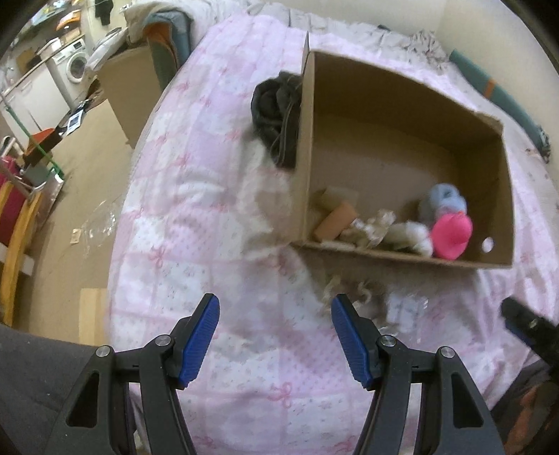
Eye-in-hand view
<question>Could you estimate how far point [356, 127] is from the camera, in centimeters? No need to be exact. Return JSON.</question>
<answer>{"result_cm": 26}</answer>
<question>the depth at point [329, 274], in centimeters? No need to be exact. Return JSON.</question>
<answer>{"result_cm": 21}</answer>
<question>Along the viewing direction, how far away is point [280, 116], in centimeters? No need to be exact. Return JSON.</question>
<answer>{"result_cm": 28}</answer>
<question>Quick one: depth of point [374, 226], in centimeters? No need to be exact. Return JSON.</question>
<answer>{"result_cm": 21}</answer>
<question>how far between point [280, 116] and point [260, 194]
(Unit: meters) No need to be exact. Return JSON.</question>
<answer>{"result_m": 0.12}</answer>
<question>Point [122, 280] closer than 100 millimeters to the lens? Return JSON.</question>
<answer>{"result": false}</answer>
